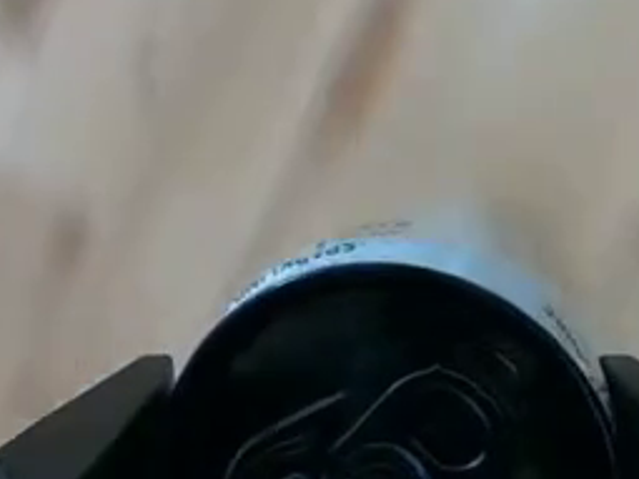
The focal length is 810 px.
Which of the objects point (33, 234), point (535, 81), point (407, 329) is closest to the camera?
point (407, 329)

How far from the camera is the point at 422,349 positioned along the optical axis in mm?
90

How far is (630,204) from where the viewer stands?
0.786ft

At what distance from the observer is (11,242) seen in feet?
0.875

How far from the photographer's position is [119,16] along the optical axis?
0.253 metres

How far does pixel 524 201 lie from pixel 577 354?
0.158m

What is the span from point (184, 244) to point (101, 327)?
0.131 feet

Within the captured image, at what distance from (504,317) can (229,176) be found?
0.176 meters

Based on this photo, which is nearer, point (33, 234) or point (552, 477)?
point (552, 477)

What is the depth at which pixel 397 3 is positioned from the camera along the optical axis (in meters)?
0.242

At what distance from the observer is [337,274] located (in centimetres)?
9.0

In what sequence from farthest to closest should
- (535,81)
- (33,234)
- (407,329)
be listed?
(33,234), (535,81), (407,329)

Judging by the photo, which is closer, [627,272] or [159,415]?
[159,415]

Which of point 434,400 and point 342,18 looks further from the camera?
point 342,18

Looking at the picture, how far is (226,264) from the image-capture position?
25.8 cm

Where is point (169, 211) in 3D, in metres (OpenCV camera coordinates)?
(-0.048, -0.009, 0.258)

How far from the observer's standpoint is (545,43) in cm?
23.8

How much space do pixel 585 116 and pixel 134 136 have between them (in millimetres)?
138

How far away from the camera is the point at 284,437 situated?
9.3 cm

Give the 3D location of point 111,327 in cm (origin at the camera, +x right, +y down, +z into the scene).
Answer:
(-6.8, 2.9, 26.6)

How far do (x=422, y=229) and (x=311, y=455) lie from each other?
0.529ft

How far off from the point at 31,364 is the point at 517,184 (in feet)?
0.553

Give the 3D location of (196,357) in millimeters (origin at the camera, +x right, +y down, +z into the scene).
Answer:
(-14, 14, 94)
